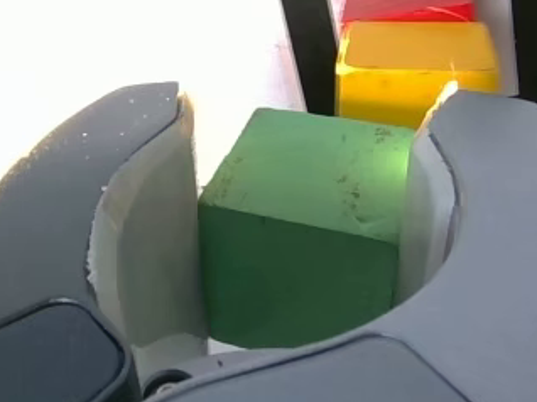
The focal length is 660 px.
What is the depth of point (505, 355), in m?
0.06
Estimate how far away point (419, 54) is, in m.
0.17
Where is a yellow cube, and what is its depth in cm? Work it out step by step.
Pixel: (394, 66)
Endpoints: (336, 75), (499, 75)
Apparent size = 499 − 336 = 163 px
True size ≈ 3.9 cm
Distance from the camera = focal length × true size / apparent size = 660 × 3.9 / 163 = 15.8 cm
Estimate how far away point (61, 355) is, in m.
0.07
